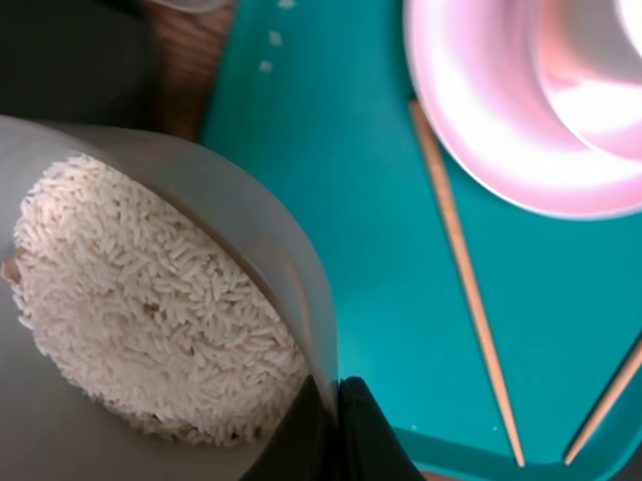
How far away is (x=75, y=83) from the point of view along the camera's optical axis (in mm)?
210

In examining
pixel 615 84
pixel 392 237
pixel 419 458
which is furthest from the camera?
pixel 419 458

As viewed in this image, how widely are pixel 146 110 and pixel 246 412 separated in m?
0.157

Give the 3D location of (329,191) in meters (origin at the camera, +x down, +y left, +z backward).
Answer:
(-0.025, -0.005, -0.226)

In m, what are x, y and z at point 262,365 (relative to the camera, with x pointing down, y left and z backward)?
(0.035, 0.016, -0.121)

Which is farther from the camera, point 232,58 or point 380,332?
point 380,332

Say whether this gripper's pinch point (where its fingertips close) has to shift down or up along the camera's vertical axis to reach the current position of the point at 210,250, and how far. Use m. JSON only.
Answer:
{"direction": "up", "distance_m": 0.031}

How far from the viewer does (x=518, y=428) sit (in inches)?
10.70

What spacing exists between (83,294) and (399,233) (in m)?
0.154

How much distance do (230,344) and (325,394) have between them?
0.171ft

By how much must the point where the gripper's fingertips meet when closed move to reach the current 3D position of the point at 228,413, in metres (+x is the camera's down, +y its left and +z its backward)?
(0.017, 0.029, -0.032)

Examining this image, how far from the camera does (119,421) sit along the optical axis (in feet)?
0.450

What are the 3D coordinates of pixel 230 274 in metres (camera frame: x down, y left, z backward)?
(0.009, 0.024, -0.115)

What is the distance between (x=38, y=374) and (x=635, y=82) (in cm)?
21.0

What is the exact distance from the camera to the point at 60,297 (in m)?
0.128

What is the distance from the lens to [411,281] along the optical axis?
241 mm

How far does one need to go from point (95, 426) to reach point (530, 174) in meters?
0.204

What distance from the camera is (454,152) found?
198 mm

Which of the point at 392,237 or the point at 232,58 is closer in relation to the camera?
the point at 232,58

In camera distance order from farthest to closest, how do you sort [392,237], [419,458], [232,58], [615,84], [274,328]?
[419,458] → [392,237] → [232,58] → [615,84] → [274,328]

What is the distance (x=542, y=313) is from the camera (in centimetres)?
24.9

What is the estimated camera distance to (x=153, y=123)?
21.7 centimetres

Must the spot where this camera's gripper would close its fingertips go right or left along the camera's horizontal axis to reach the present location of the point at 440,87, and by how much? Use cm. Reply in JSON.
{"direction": "right", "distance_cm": 5.1}

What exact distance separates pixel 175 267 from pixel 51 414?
2.43 inches

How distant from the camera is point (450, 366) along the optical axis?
25.7 cm

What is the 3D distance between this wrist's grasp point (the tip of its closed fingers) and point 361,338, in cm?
15.8

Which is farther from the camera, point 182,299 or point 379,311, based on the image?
point 379,311
